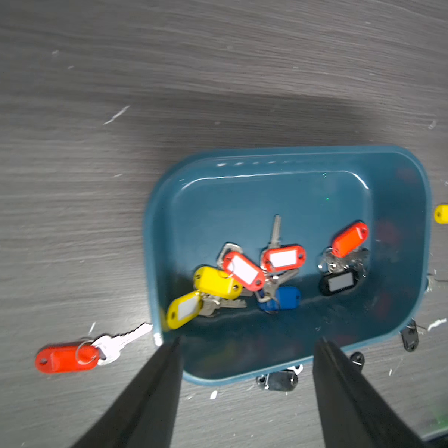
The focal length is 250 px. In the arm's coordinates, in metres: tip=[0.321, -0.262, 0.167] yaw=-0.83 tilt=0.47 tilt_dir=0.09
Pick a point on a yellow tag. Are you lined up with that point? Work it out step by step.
Yellow tag: at (212, 280)
Going straight down, the gripper lands at: (194, 260)
Offset right in the picture ≈ 0.015 m
Offset up in the picture ≈ -0.018 m
Picture right, in the arm's axes = (cos(yaw), sin(yaw)) = (cos(-0.83), sin(-0.83)) = (0.675, -0.738)
Picture up, in the arm's axes = (-sin(yaw), cos(yaw)) = (0.738, 0.675)
Move = offset right * picture right + offset up * picture up = 0.015 * (0.675, -0.738) + (-0.018) * (0.738, 0.675) = (-0.003, -0.023) m
Goal = tip + move = (0.321, -0.262) + (-0.003, -0.023) = (0.318, -0.285) m
Distance to move = sqrt((-0.003)^2 + (-0.023)^2) = 0.023 m
Lined up (within 0.02 m)? 0.023 >= 0.02, so no
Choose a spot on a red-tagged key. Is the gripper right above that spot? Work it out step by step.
Red-tagged key: at (240, 268)
Going straight down, the gripper lands at: (194, 260)
Offset right in the picture ≈ 0.042 m
Offset up in the picture ≈ -0.009 m
Picture right, in the arm's axes = (cos(yaw), sin(yaw)) = (cos(-0.83), sin(-0.83)) = (0.675, -0.738)
Picture up, in the arm's axes = (-sin(yaw), cos(yaw)) = (0.738, 0.675)
Move = offset right * picture right + offset up * picture up = 0.042 * (0.675, -0.738) + (-0.009) * (0.738, 0.675) = (0.022, -0.037) m
Goal = tip + move = (0.321, -0.262) + (0.022, -0.037) = (0.343, -0.299) m
Distance to move = sqrt(0.022^2 + (-0.037)^2) = 0.043 m
Lined up (within 0.02 m)? 0.043 >= 0.02, so no
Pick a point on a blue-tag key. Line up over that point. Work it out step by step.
Blue-tag key: at (287, 299)
Going straight down, the gripper lands at: (194, 260)
Offset right in the picture ≈ 0.093 m
Offset up in the picture ≈ -0.045 m
Picture right, in the arm's axes = (cos(yaw), sin(yaw)) = (cos(-0.83), sin(-0.83)) = (0.675, -0.738)
Picture up, in the arm's axes = (-sin(yaw), cos(yaw)) = (0.738, 0.675)
Move = offset right * picture right + offset up * picture up = 0.093 * (0.675, -0.738) + (-0.045) * (0.738, 0.675) = (0.030, -0.099) m
Goal = tip + move = (0.321, -0.262) + (0.030, -0.099) = (0.351, -0.361) m
Distance to move = sqrt(0.030^2 + (-0.099)^2) = 0.103 m
Lined up already (within 0.02 m)? 0.103 >= 0.02, so no
